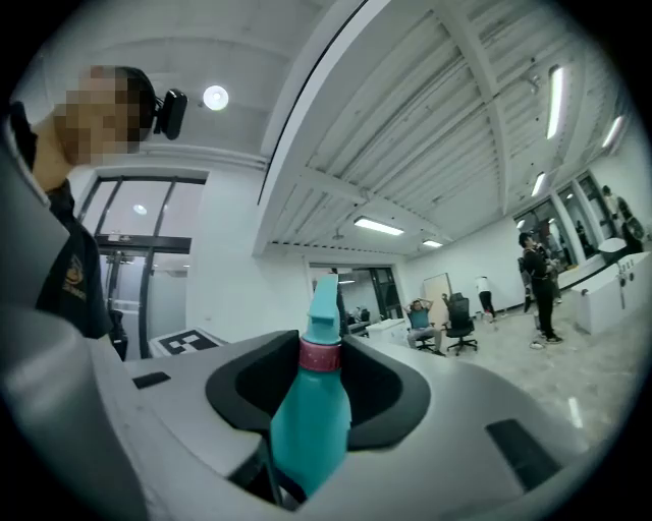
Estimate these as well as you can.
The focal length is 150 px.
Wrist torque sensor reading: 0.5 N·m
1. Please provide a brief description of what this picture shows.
A wide-angle view shows a teal bottle with a pink collar between dark gripper jaws, in a bright white room with several people and office chairs.
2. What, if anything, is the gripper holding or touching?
A teal bottle with a pink collar
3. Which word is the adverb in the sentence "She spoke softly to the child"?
Softly
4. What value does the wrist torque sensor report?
0.5 N·m
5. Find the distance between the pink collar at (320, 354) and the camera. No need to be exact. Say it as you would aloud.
Nine centimetres
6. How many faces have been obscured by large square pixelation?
One
